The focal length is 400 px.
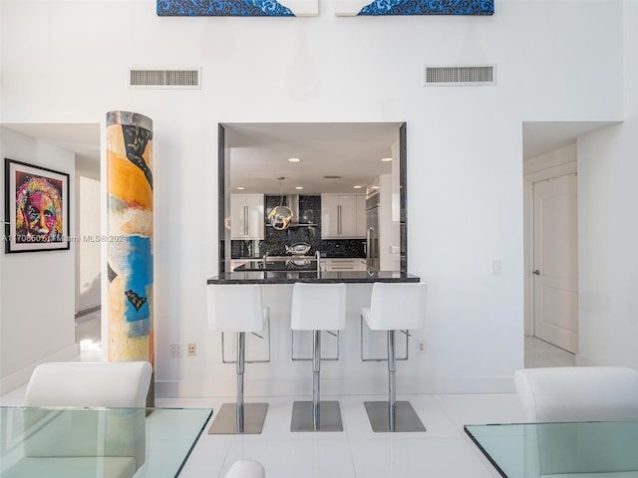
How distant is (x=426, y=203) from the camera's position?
3.35 meters

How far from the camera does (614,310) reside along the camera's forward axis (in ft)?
11.2

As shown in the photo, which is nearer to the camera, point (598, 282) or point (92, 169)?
point (598, 282)

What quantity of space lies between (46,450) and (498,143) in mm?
3494

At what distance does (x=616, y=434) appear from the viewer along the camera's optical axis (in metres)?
1.38

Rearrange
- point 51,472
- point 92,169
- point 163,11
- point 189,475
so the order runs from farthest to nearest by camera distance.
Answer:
point 92,169
point 163,11
point 189,475
point 51,472

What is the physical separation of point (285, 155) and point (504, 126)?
2416 millimetres

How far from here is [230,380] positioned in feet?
10.9

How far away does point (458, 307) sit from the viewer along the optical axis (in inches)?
132

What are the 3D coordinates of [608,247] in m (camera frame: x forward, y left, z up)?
(3.47, -2.53, -0.07)

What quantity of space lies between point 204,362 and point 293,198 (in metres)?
5.79

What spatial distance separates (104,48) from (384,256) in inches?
161

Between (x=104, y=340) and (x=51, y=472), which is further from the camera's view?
(x=104, y=340)

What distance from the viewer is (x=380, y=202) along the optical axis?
6.00 meters

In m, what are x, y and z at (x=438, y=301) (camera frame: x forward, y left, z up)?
(3.36, -1.01, -0.53)

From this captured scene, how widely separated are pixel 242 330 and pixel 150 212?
116 cm

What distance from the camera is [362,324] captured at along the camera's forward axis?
3.34 meters

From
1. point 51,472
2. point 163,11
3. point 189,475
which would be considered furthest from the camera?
point 163,11

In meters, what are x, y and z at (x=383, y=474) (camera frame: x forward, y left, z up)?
(2.21, -0.36, -1.32)

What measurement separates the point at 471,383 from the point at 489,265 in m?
1.01

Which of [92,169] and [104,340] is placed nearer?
[104,340]

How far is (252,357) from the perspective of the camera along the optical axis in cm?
337

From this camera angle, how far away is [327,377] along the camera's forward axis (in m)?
3.38
